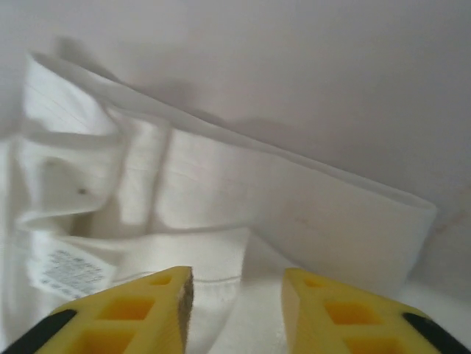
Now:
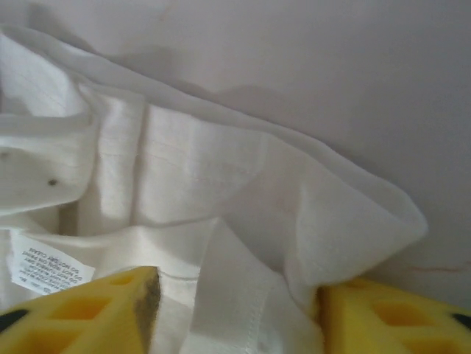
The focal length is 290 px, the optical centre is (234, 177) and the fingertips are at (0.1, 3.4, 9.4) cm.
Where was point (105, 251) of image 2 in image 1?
[130, 252]
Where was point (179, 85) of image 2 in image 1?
[197, 113]
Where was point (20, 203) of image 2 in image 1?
[55, 208]
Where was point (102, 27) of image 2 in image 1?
[126, 61]
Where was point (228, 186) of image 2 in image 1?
[244, 199]
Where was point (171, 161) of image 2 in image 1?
[191, 177]
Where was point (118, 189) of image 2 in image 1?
[140, 199]
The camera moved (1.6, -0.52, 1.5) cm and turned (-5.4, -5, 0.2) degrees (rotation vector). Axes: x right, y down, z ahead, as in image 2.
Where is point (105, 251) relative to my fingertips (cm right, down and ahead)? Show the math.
In image 1: (130, 252)
Lens distortion: small
Without the rotation = (130, 252) rotated by (5.4, 5, -0.2) degrees = (160, 222)
Parallax in x = 160 − 105 = 55 px
Pixels from centre = 160 − 234 = -74 px
Depth = (focal length × move right − pixels from centre × move ahead) / parallax = (290 × 1.6 − (-74) × 1.5) / 55 = (464 − (-111)) / 55 = 575 / 55 = 10.5 cm
Right of the camera = (x − centre x) × depth / focal length = (105 − 234) × 10.5 / 290 = -4.7 cm
Down from the camera = (y − centre y) × depth / focal length = (251 − 177) × 10.5 / 290 = 2.7 cm
From the fingertips = (right, down, depth) − fingertips = (-4.7, 2.7, 10.5) − (0.1, 3.4, 9.4) = (-4.8, -0.7, 1.1) cm
Is that point where the fingertips would close? maybe
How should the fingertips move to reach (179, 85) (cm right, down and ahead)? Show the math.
In image 1: (197, 113)
Lens distortion: small
Without the rotation = (197, 113) rotated by (5.4, 5, -0.2) degrees = (222, 84)
Parallax in x = 222 − 179 = 43 px
Pixels from centre = 222 − 234 = -12 px
Depth = (focal length × move right − pixels from centre × move ahead) / parallax = (290 × 1.6 − (-12) × 1.5) / 43 = (464 − (-18)) / 43 = 482 / 43 = 11.2 cm
Right of the camera = (x − centre x) × depth / focal length = (179 − 234) × 11.2 / 290 = -2.1 cm
Down from the camera = (y − centre y) × depth / focal length = (85 − 177) × 11.2 / 290 = -3.6 cm
From the fingertips = (right, down, depth) − fingertips = (-2.1, -3.6, 11.2) − (0.1, 3.4, 9.4) = (-2.2, -7.0, 1.8) cm
Is that point where the fingertips would close? no
